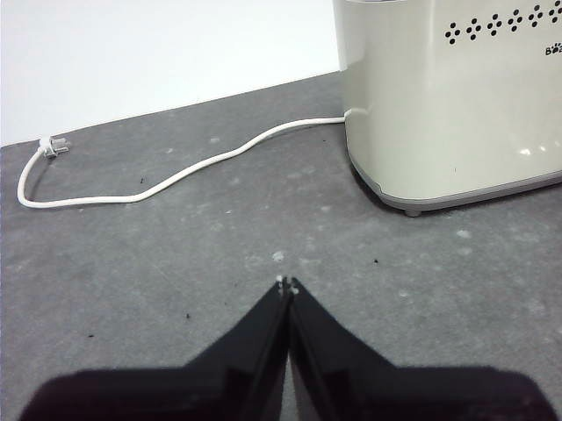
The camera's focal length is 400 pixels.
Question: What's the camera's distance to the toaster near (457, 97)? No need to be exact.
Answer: I'd say 27 cm.

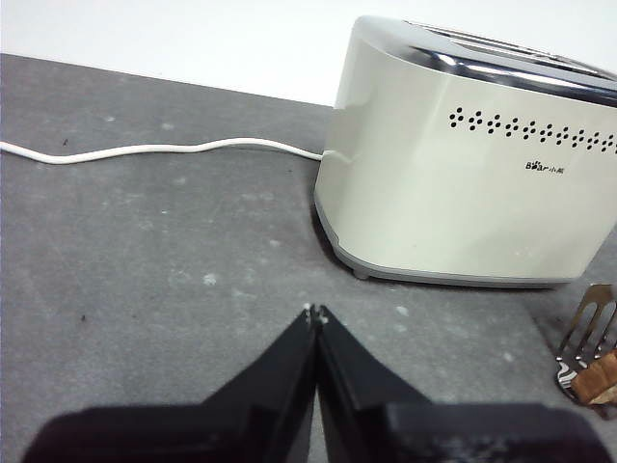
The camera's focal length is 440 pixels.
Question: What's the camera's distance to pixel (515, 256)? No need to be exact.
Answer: I'd say 35 cm.

